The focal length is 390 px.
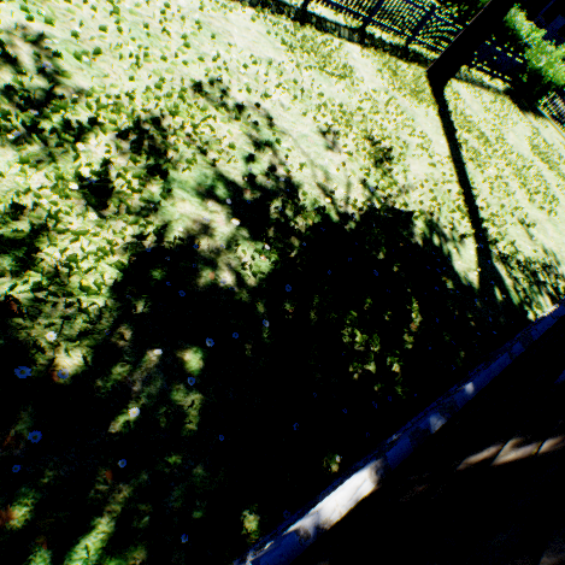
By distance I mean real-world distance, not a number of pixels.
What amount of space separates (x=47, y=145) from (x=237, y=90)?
3424 millimetres

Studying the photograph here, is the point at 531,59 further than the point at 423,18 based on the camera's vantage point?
Yes

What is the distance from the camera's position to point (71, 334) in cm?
306

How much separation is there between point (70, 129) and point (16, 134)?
548 mm

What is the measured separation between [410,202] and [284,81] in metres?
3.30

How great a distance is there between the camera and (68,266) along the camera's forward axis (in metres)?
3.31

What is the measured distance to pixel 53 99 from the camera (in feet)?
13.7

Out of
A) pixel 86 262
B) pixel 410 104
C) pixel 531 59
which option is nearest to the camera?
pixel 86 262

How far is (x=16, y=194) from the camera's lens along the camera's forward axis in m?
3.45

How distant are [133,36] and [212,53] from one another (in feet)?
4.36

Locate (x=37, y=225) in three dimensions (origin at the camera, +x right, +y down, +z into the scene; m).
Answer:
(-2.17, -0.50, 3.40)

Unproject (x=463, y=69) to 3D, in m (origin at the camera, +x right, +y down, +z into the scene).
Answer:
(7.69, -9.07, 16.94)

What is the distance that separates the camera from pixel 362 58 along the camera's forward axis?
10.6 metres

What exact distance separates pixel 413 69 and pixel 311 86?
6469 millimetres

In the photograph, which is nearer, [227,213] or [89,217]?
[89,217]

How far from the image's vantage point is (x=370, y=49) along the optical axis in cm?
1116

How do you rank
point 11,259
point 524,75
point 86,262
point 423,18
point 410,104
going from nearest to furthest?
1. point 11,259
2. point 86,262
3. point 410,104
4. point 423,18
5. point 524,75

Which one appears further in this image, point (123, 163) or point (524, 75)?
point (524, 75)

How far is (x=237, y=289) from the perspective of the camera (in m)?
4.18

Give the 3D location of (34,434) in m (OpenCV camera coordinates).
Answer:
(-1.69, 1.03, 2.55)

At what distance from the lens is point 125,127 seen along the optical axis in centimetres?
463

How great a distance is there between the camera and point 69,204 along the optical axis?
361 cm

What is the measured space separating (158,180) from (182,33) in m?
3.57
